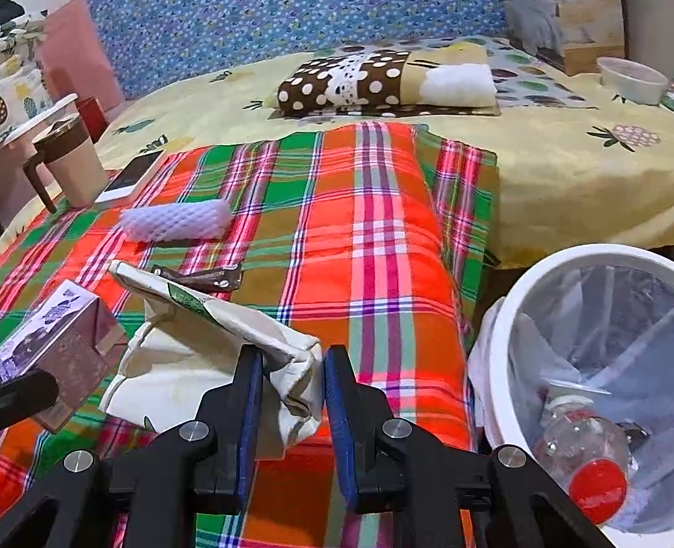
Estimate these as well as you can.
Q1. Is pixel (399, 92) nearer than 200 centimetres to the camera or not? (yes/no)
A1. Yes.

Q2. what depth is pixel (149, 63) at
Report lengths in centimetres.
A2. Approx. 128.3 centimetres.

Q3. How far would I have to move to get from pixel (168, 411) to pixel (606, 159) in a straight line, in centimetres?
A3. Approx. 70.7 centimetres.

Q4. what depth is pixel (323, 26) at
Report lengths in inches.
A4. Approx. 48.1 inches.

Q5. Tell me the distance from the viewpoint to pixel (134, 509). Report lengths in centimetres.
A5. Approx. 5.1 centimetres.

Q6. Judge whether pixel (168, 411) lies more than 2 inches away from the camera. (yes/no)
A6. Yes.

